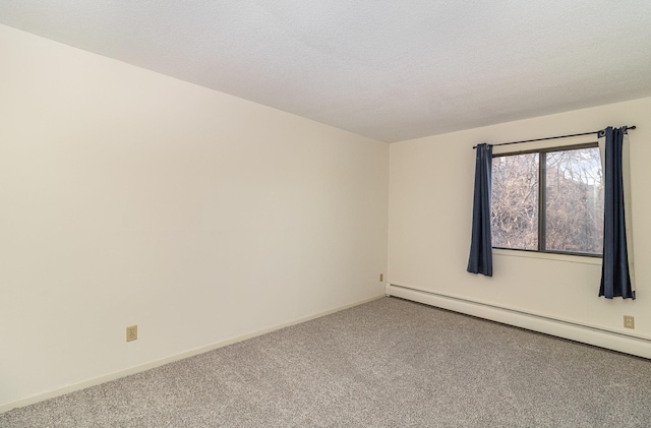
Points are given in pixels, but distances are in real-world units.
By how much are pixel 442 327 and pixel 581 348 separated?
1.22m

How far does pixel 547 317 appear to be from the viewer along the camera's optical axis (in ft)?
11.0

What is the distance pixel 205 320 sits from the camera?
2.84 meters

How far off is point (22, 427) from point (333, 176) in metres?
3.30

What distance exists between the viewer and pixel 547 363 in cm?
266

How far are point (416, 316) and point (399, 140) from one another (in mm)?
2441

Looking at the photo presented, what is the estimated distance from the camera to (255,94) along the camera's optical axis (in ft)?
9.56

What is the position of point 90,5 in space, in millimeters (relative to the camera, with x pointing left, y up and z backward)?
(1253, 1110, -1696)

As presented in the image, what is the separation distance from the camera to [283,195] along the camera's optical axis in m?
3.43

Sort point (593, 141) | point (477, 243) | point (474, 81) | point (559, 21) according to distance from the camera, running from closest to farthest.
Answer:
point (559, 21) < point (474, 81) < point (593, 141) < point (477, 243)

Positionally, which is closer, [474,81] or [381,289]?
[474,81]

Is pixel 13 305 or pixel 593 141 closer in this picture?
pixel 13 305

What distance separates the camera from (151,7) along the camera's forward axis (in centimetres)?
170

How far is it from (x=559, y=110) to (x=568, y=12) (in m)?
1.89

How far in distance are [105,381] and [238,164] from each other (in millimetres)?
1988

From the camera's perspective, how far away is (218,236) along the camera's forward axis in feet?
9.51

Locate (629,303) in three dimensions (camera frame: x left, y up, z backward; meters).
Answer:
(-2.78, -0.82, -2.92)

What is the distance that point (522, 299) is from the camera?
3.54 metres

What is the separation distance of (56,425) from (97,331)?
588mm

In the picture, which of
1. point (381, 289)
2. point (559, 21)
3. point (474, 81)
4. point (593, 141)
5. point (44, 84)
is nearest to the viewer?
point (559, 21)

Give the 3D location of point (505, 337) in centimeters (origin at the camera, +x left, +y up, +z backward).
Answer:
(-182, -125, -323)

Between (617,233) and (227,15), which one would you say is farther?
(617,233)

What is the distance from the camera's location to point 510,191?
373cm
